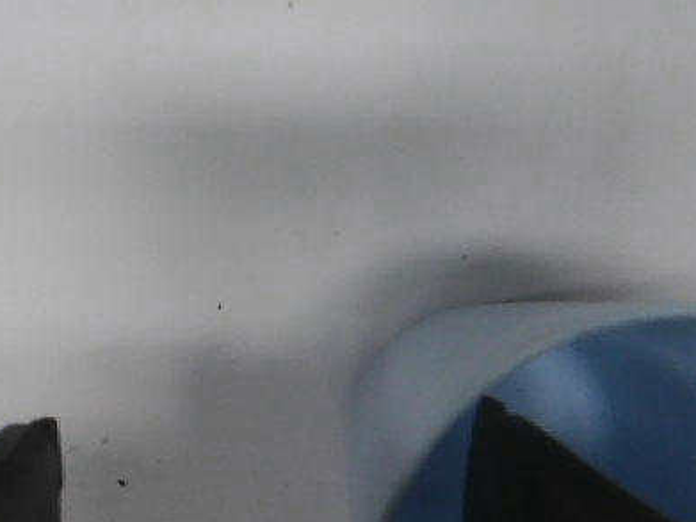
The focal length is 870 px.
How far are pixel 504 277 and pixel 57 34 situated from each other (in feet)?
0.318

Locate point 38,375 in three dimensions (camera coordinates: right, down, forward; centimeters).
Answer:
(-6.0, 2.2, 16.5)

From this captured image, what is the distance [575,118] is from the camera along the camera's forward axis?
174mm

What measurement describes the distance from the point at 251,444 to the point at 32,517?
74 millimetres

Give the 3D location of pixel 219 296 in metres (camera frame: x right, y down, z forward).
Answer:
(-0.025, 0.007, 0.168)

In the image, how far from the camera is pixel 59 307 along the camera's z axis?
165 millimetres

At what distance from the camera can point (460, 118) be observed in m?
0.172

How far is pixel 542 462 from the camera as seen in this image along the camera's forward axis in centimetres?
10.0

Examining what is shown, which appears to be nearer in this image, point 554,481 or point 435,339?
point 554,481

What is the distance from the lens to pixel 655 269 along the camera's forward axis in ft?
0.584

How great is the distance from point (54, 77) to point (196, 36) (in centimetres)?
2.8

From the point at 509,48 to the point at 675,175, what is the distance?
4.0 centimetres

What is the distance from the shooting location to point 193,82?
0.165 meters

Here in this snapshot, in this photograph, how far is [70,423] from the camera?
16.6 centimetres

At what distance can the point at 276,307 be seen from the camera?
0.557 feet

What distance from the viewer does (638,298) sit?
17.8cm

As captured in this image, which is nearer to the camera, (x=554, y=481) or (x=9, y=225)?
(x=554, y=481)

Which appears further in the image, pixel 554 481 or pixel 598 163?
pixel 598 163

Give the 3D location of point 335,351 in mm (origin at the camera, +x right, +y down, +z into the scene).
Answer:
(-2, 18, 172)

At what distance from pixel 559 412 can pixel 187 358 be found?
2.90 inches

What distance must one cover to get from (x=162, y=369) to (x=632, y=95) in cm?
10.4
